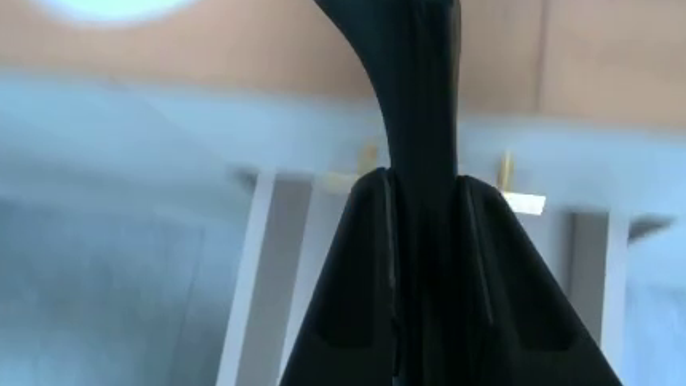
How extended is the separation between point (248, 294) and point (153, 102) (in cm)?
21.8

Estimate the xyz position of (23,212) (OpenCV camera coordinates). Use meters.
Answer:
(-0.719, 0.046, 1.233)

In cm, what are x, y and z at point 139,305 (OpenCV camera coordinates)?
(-43.1, 24.0, 114.3)

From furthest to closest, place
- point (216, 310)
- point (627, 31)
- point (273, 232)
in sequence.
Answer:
point (216, 310), point (273, 232), point (627, 31)

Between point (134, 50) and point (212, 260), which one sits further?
point (212, 260)

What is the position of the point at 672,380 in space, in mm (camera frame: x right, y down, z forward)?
(597, 341, 887)

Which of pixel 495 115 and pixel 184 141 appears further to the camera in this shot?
pixel 184 141

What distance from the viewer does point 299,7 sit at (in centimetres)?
28.6

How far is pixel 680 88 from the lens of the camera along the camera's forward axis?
242 mm

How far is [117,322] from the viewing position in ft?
3.766

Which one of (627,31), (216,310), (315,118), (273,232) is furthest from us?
(216,310)

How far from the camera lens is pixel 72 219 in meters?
1.208

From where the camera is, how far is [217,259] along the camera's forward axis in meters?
1.125

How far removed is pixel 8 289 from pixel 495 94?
4.218 feet

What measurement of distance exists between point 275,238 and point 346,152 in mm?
168

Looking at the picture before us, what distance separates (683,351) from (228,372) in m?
0.835

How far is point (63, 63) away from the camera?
0.987ft

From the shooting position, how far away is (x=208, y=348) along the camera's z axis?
1.093 metres

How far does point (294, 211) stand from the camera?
0.578m

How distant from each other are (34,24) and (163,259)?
89.9 cm

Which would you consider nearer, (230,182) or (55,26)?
(55,26)

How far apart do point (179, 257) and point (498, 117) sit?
1000mm

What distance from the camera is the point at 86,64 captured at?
0.298m
